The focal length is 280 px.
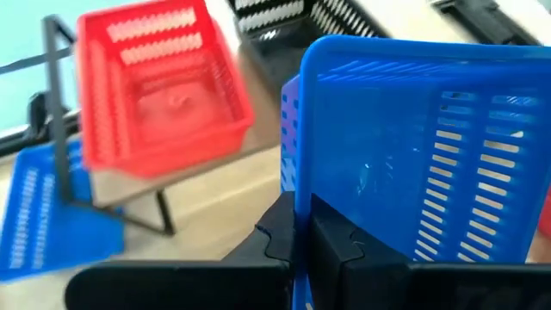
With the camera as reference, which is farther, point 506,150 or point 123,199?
point 123,199

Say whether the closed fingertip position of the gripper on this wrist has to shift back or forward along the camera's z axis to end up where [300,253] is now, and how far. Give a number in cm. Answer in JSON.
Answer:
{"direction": "back", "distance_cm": 2.3}

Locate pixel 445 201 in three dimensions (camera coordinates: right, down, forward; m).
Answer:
(0.097, 0.026, 0.159)

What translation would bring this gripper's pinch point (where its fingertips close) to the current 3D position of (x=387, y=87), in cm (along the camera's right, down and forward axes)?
(5.2, -5.9, 4.7)

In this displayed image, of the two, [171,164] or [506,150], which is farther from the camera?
[171,164]

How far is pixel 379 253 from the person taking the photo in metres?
0.061

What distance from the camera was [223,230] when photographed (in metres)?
0.360

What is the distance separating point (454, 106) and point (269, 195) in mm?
265

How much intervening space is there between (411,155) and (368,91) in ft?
0.153

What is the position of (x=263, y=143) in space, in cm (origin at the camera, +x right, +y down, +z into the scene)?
(-1.3, -1.2, 24.6)

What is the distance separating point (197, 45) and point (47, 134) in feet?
0.941

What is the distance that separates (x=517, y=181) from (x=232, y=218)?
302 millimetres

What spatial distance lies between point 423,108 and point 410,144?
2.2 centimetres

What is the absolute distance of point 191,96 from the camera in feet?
0.862

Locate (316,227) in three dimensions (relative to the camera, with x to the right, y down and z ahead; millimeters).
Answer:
(11, 20, 78)

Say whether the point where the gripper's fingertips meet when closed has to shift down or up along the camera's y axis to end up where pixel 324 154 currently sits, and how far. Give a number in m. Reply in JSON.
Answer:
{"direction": "up", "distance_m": 0.021}

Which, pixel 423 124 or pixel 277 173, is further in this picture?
pixel 277 173

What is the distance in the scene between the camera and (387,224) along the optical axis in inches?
6.77

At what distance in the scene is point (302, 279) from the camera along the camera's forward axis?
0.087m

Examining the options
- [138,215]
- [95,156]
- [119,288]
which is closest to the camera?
[119,288]

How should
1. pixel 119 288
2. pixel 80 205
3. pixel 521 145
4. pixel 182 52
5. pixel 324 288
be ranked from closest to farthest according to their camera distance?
pixel 119 288 → pixel 324 288 → pixel 521 145 → pixel 80 205 → pixel 182 52

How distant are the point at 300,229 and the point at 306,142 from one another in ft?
0.097

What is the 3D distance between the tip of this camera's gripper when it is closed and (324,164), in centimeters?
5.6

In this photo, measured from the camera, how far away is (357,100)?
0.515ft

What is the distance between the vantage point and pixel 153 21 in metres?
0.252

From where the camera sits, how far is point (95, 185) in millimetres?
224

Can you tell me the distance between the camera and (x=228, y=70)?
0.700ft
